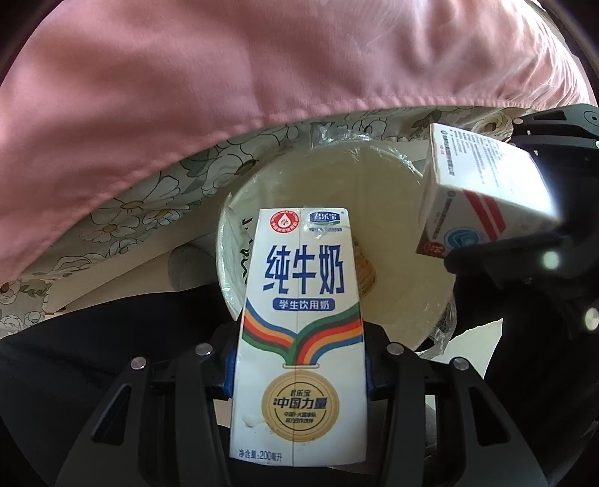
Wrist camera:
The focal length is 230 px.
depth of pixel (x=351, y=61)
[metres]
0.083 metres
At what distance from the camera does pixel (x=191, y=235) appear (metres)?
0.443 metres
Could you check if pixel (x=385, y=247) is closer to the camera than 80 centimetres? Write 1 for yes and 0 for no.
1
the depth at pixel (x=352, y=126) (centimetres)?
21.2 centimetres
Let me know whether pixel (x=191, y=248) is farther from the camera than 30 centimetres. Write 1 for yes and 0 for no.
1
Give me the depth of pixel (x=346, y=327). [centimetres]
8.4 centimetres
